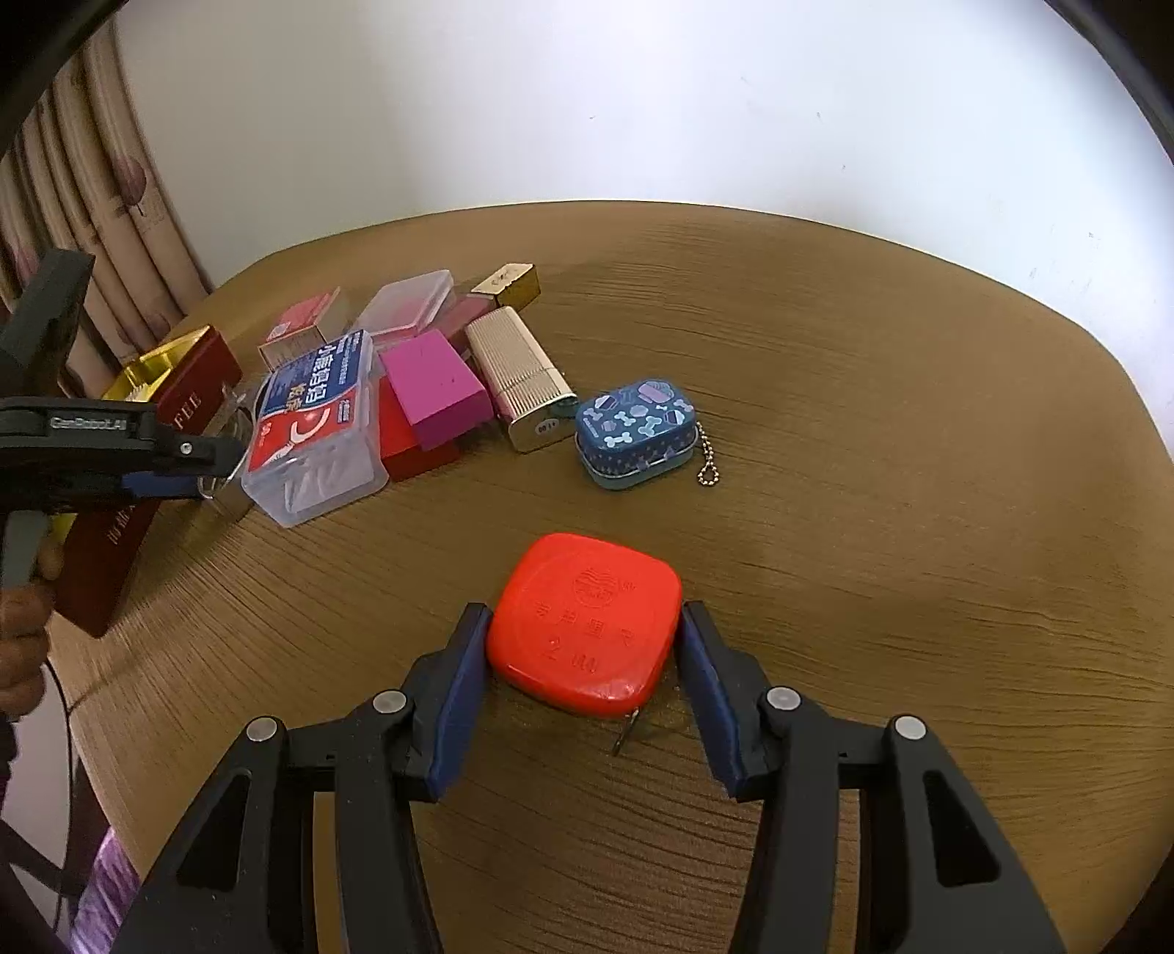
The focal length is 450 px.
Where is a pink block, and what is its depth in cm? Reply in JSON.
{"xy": [434, 386], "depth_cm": 15.7}
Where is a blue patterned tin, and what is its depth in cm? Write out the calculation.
Pixel: (634, 434)
Edge pixels: (578, 455), (694, 410)
Size in the image = √((694 - 578)² + (455 - 410)²) = 124 px
Real size ≈ 3.9 cm
Distance from the camera = focal length · real size / size in the image = 450 · 3.9 / 124 = 14.2 cm
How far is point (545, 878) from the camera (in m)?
0.083
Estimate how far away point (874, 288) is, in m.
0.208
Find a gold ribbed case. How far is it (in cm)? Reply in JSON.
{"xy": [521, 382], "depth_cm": 16.4}
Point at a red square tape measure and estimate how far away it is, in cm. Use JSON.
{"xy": [579, 587], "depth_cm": 11.1}
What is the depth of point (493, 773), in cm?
10.3
